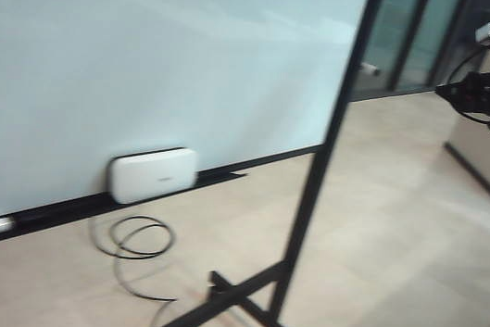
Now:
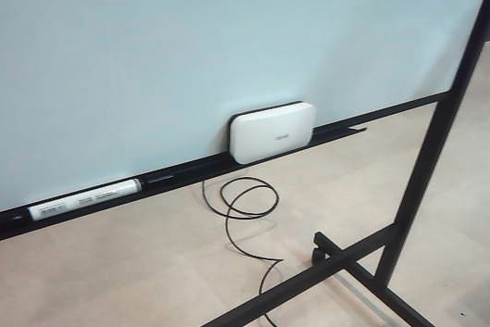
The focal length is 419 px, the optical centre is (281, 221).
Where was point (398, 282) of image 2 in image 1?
[289, 318]
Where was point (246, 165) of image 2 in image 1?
[127, 205]
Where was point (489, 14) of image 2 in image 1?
[351, 81]
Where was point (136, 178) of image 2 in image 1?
[8, 216]
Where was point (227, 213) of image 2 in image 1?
[117, 253]
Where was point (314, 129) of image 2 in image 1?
[198, 172]
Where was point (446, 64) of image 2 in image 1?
[319, 121]
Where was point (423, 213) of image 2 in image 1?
[313, 251]
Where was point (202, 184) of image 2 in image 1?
[88, 223]
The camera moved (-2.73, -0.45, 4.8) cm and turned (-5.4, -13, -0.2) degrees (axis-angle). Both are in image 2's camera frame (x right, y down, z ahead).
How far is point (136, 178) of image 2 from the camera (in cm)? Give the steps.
Same point in image 1: (8, 216)
Lens distortion: small
Corrected for the turn = (8, 216) rotated by (5.4, 13, 0.2) degrees = (127, 178)
Parallax in x = 127 − 136 = -9 px, too small to triangulate
Depth by eye ≈ 46.9 cm
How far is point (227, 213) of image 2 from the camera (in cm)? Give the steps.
Same point in image 1: (117, 253)
Lens distortion: small
Corrected for the turn = (117, 253) rotated by (5.4, 13, 0.2) degrees = (220, 212)
Parallax in x = 220 − 227 = -7 px, too small to triangulate
Depth by eye ≈ 154.5 cm
